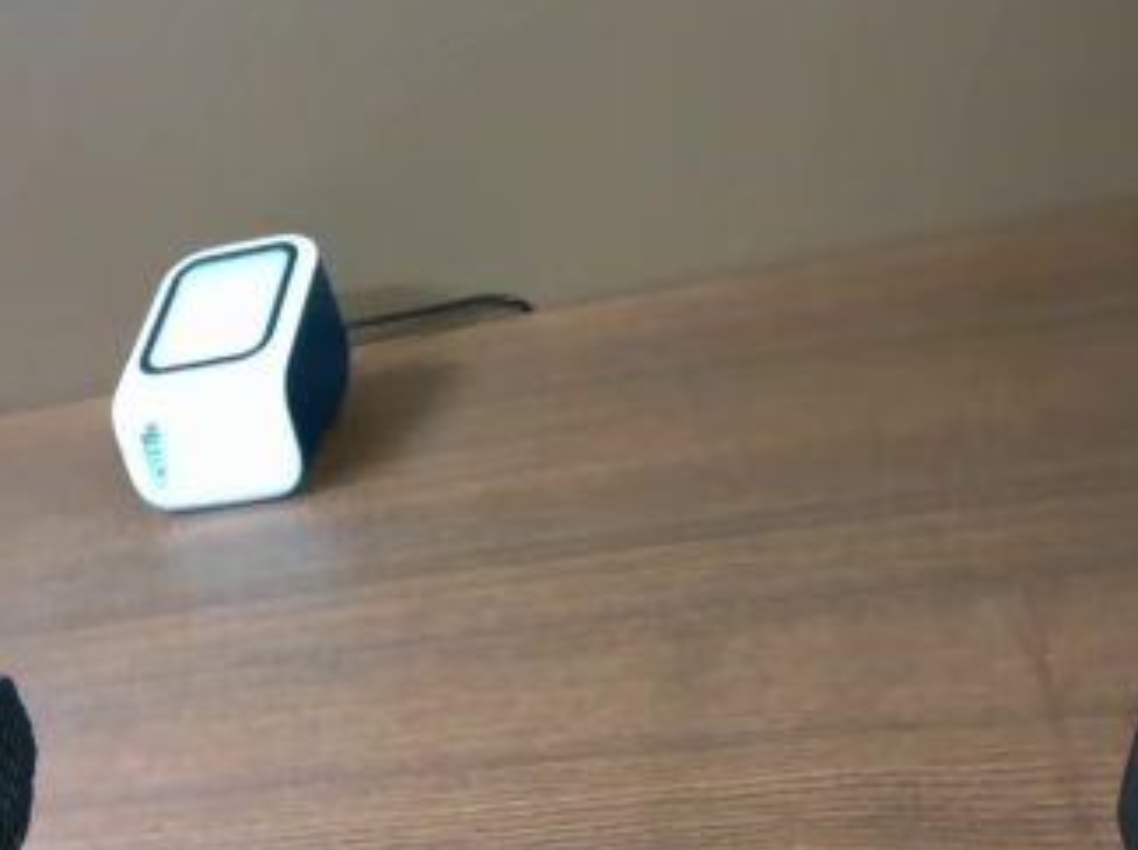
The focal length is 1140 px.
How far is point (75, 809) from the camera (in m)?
0.375
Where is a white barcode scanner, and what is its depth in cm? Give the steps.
Position in the image: (232, 379)
Edge pixels: (115, 393), (347, 354)
Apparent size = sqrt((347 - 115)^2 + (393 - 354)^2) = 235 px
Physical size ≈ 11.1 cm
Distance = focal length * physical size / apparent size = 1140 * 11.1 / 235 = 53.8 cm
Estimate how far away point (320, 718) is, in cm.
38.6
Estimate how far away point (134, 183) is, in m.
0.635
